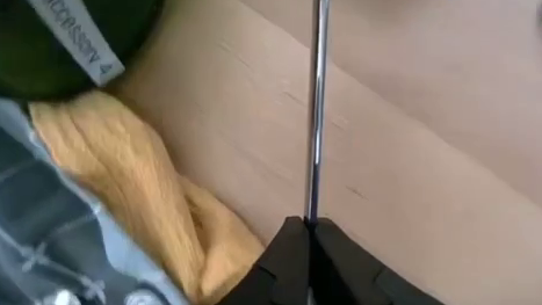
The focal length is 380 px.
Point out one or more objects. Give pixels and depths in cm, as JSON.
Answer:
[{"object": "yellow cloth", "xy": [138, 182], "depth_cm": 14.4}]

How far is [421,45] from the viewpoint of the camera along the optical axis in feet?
0.441

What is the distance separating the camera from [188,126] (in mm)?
160

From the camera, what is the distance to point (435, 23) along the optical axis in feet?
0.434

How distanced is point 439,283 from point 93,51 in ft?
0.500

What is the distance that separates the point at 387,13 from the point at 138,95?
0.105 m

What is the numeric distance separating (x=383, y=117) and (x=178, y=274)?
0.100 meters

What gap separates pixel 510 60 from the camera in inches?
5.04

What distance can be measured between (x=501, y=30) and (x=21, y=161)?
17.5 centimetres

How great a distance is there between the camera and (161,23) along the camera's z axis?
15.7 centimetres

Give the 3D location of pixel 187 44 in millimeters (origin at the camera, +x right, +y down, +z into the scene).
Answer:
(-34, -44, 155)

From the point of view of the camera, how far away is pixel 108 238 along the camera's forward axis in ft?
0.476

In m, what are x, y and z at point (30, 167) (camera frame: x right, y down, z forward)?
(-0.088, 0.006, 0.138)

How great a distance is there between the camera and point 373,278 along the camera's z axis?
6.6 centimetres

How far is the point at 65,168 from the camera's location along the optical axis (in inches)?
5.31

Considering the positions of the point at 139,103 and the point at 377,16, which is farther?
the point at 139,103
